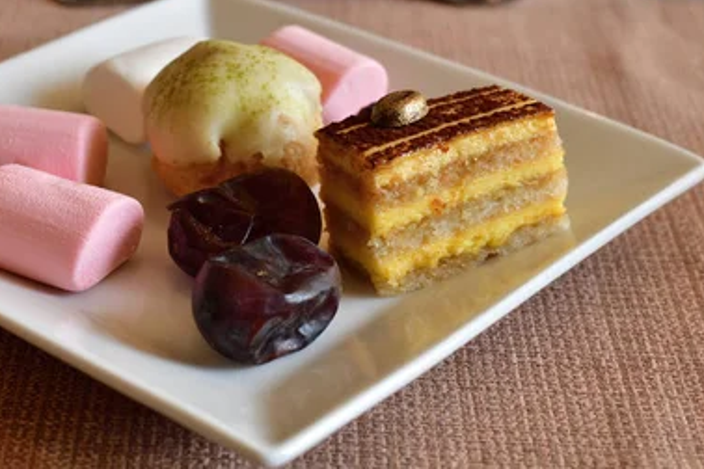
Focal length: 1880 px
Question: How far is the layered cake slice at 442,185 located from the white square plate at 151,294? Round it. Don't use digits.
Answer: Seven centimetres

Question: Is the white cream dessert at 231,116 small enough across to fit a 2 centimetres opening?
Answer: No

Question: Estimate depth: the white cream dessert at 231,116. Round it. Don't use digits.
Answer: Forty-two centimetres

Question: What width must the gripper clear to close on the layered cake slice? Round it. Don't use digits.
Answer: Four centimetres

